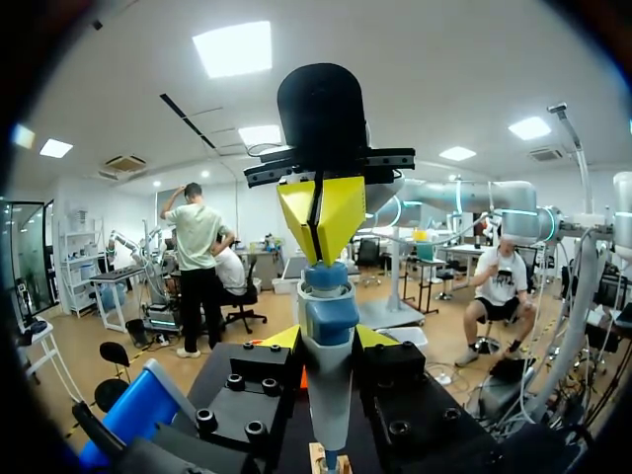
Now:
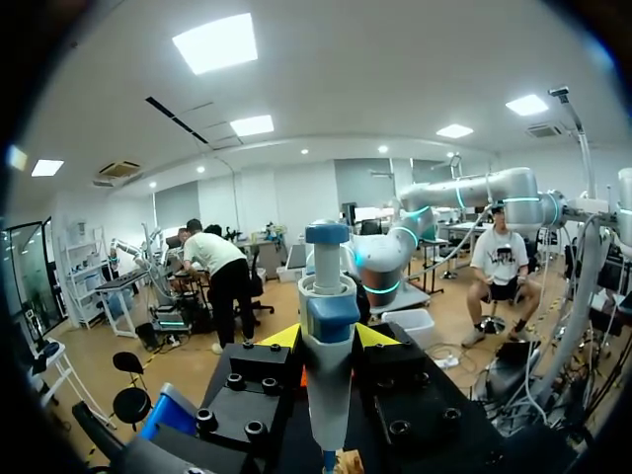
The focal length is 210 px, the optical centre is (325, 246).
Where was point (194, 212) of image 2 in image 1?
hidden
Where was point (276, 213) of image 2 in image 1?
[276, 225]
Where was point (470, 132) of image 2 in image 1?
[473, 155]
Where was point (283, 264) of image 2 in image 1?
[279, 275]
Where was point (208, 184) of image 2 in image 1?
[212, 189]
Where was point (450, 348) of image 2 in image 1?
[443, 366]
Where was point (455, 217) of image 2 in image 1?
[454, 240]
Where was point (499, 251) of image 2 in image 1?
[499, 272]
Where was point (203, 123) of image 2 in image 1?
[212, 128]
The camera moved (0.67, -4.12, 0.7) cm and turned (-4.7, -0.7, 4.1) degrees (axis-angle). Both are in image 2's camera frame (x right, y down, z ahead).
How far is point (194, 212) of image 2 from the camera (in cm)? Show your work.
In image 1: hidden, so can't triangulate
Depth by eye ≈ 477.8 cm
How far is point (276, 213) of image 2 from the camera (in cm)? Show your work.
In image 1: (276, 225)
Lens distortion: small
Corrected for the turn = (276, 225) rotated by (4.7, 0.7, -4.1) degrees = (276, 211)
Parallax in y = 211 - 213 = -2 px, too small to triangulate
Depth by eye ≈ 503.2 cm
